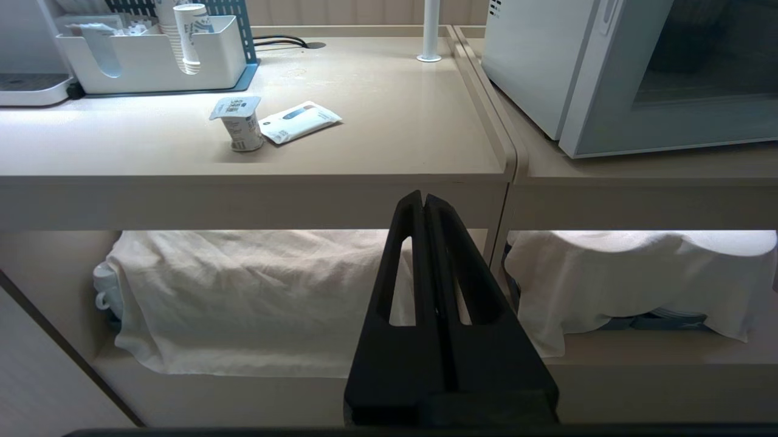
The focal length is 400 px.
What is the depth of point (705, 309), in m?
0.848
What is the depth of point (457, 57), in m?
0.876
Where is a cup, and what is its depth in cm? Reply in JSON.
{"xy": [238, 124], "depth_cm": 53.9}
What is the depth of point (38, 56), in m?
0.739
